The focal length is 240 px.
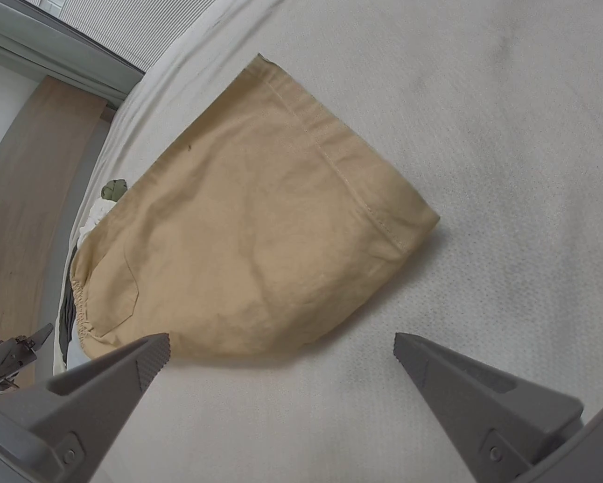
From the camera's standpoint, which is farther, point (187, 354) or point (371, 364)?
point (187, 354)

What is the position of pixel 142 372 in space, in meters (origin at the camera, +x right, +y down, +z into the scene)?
(-0.055, 0.048, 0.071)

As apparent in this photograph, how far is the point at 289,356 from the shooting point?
13.4 centimetres

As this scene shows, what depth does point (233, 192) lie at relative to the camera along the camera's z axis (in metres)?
0.19

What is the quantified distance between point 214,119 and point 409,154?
20.3 cm

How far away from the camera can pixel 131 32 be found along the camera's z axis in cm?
72.2

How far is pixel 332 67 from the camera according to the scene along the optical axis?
170 mm

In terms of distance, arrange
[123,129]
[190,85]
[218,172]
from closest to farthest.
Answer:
[218,172] → [190,85] → [123,129]

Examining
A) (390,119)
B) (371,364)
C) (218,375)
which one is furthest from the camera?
(218,375)

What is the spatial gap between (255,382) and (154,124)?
20.46 inches

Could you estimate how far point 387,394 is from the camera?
10.2cm

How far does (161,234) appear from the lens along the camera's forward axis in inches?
9.04

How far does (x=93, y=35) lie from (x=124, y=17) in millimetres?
213

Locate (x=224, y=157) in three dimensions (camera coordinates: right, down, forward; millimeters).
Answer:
(-72, -78, 211)

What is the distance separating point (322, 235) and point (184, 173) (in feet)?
0.61

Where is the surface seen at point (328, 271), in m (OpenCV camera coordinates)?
(0.012, 0.014, 0.112)

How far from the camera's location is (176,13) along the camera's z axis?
27.51 inches

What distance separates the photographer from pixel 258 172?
17.5 cm

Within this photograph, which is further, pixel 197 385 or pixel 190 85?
pixel 190 85

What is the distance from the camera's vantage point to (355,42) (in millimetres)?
163

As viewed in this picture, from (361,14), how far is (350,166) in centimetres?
17.7

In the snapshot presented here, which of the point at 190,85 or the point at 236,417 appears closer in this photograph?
the point at 236,417

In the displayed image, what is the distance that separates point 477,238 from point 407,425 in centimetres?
8.9
